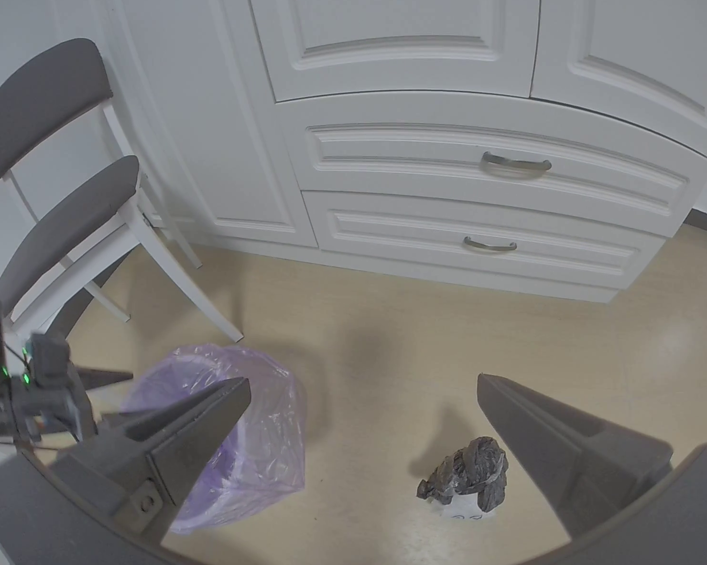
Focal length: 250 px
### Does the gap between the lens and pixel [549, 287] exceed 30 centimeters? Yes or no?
yes

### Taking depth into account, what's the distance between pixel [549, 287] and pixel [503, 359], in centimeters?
approximately 22.0 centimeters

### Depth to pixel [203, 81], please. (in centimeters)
approximately 33.6 centimeters

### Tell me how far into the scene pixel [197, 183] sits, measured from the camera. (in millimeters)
approximately 575 millimeters

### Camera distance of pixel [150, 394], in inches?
approximately 11.8 inches

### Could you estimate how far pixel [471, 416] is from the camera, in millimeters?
approximately 420 millimeters

